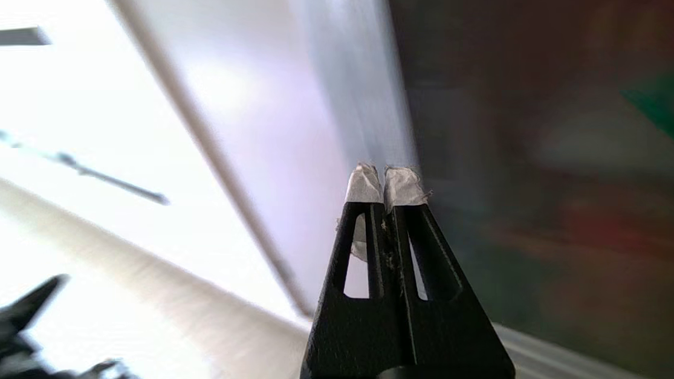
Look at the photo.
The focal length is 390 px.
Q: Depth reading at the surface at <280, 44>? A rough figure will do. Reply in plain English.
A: It's 0.6 meters away.
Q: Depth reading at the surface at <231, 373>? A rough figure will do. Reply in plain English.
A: It's 1.6 meters away.
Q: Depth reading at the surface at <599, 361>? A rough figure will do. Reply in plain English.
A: It's 0.4 meters away.
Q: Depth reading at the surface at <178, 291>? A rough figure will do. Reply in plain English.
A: It's 2.0 meters away.
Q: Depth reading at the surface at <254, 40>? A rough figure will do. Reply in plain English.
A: It's 0.7 meters away.
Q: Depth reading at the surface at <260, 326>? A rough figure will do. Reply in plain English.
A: It's 1.7 meters away.
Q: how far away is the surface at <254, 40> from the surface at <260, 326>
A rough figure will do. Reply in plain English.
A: Just about 1.4 meters.
